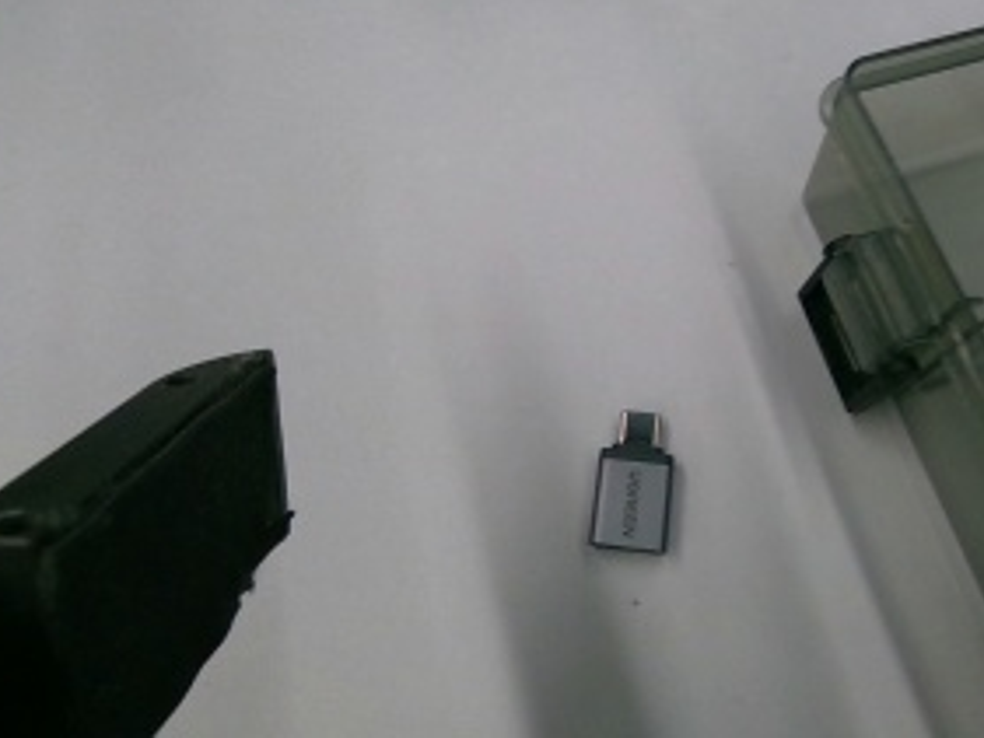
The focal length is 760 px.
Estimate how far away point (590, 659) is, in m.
0.139
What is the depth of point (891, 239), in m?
0.125
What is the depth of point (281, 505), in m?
0.089
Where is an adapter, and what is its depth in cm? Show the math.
Pixel: (635, 466)
Edges: (627, 550), (642, 415)
Apparent size = sqrt((642 - 627)^2 + (550 - 415)^2) = 136 px
Actual size: about 2.6 cm
Distance from the camera = focal length * actual size / apparent size = 760 * 2.6 / 136 = 14.5 cm
